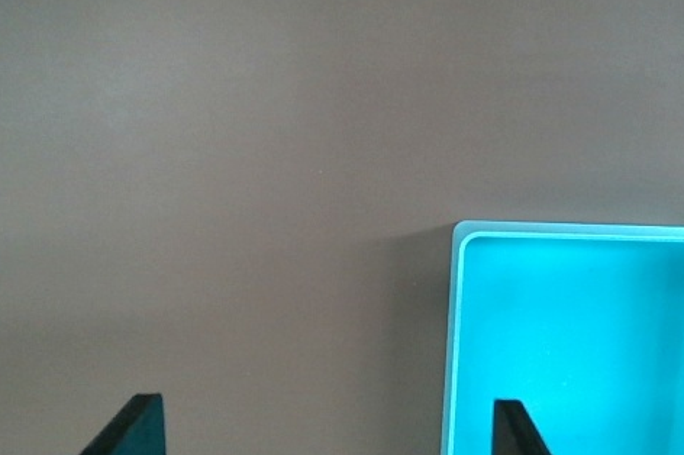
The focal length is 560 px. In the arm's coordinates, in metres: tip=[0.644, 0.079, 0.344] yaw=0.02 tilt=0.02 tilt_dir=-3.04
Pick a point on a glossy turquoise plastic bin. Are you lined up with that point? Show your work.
Glossy turquoise plastic bin: at (629, 334)
Where the gripper would land: (364, 227)
Gap right in the image ~ 0.245 m
Gap up in the image ~ -0.105 m
Image right, in the arm's axes = (cos(yaw), sin(yaw)) = (cos(0.02), sin(0.02)) = (1.000, 0.020)
Image up, in the arm's axes = (-sin(yaw), cos(yaw)) = (-0.020, 1.000)
Move = gap right * image right + gap up * image up = 0.245 * (1.000, 0.020) + (-0.105) * (-0.020, 1.000) = (0.247, -0.100) m
New position = tip + move = (0.644, 0.079) + (0.247, -0.100) = (0.891, -0.021) m
Length of the move = sqrt(0.247**2 + (-0.100)**2) = 0.266 m
Lined up (within 0.02 m)? 0.266 >= 0.02, so no
